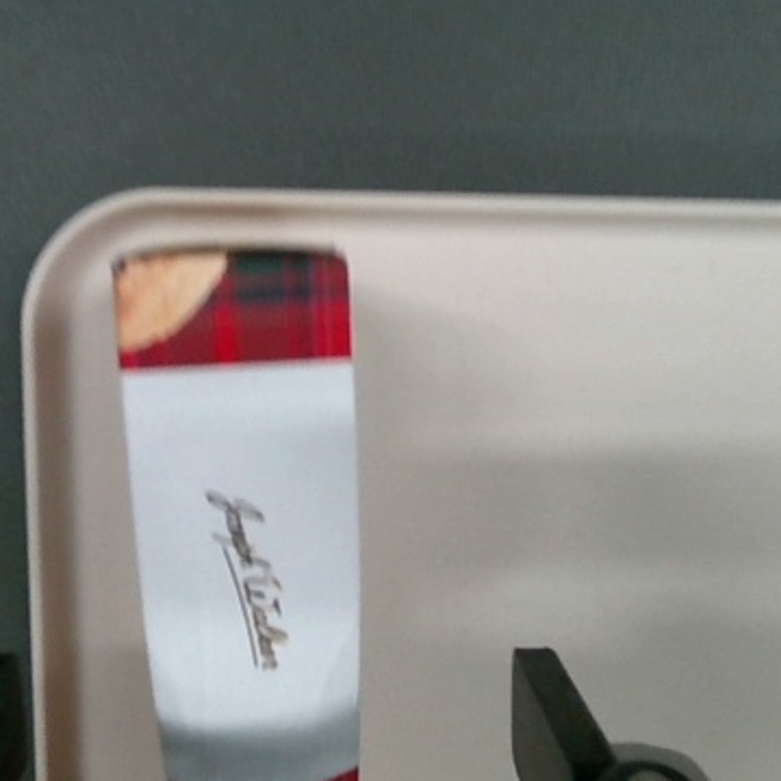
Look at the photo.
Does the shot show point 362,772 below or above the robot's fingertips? below
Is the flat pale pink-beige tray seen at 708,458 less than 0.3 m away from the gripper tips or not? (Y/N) Y
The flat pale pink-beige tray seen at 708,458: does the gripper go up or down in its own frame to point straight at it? up
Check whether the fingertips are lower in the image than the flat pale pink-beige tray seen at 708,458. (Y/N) Y
